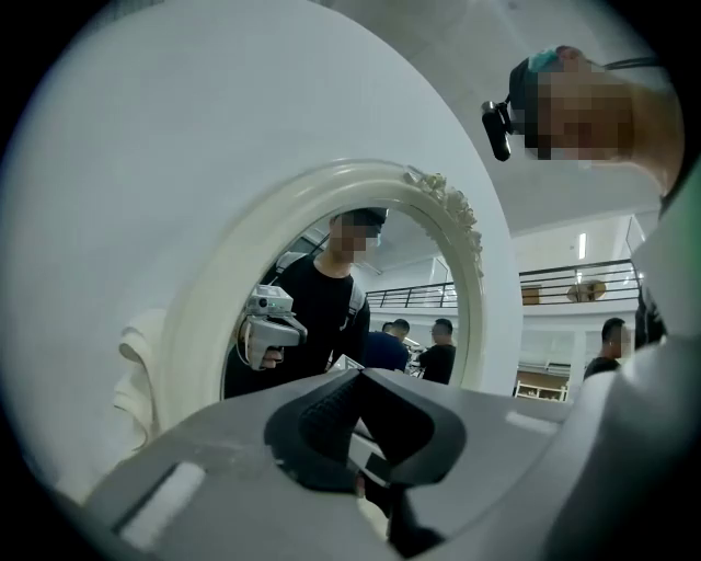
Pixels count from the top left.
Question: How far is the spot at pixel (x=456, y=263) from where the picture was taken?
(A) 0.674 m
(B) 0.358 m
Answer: (B) 0.358 m

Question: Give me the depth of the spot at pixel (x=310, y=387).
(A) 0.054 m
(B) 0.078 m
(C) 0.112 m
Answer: (B) 0.078 m

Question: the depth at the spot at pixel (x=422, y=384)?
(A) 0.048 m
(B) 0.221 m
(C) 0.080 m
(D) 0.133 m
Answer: (C) 0.080 m

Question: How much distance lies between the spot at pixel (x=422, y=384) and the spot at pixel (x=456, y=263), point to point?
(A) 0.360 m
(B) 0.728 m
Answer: (A) 0.360 m

